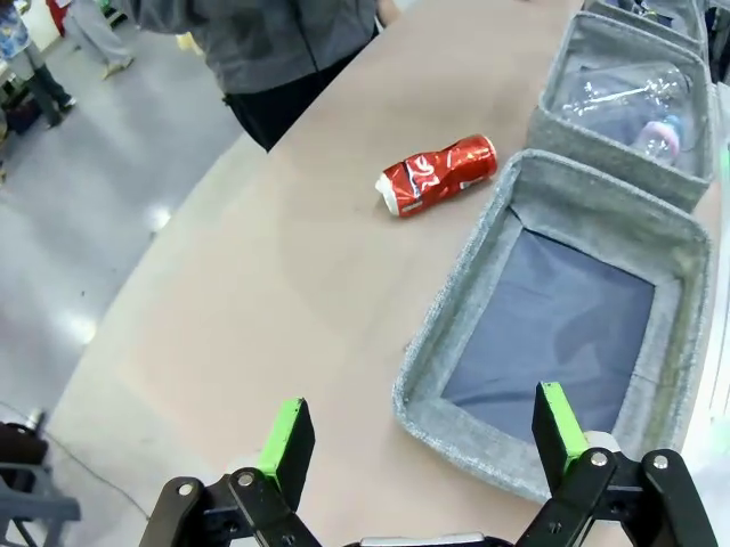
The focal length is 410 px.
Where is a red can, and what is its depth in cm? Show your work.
Location: (429, 177)
Opposite edges: (428, 153), (449, 196)
Span in the image = sqrt((449 - 428)^2 + (196 - 153)^2) = 48 px
True span ≈ 5.2 cm
Depth = focal length * true span / span in the image = 410 * 5.2 / 48 = 44.4 cm
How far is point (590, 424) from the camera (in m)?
0.326
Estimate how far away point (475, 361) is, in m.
0.367
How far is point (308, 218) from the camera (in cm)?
47.0
